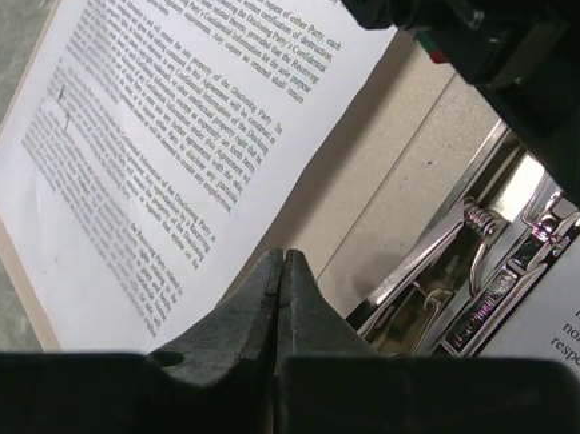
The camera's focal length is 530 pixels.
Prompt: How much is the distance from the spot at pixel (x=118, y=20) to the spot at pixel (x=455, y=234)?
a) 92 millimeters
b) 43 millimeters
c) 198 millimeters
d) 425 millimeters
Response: c

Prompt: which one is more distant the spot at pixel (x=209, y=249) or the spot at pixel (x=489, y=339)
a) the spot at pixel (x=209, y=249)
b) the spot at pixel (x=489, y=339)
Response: a

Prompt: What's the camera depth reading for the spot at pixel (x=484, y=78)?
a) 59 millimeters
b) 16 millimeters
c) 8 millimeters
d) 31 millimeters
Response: a

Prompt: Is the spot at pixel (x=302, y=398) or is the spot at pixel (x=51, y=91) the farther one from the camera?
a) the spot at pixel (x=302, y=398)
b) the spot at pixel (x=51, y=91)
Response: b

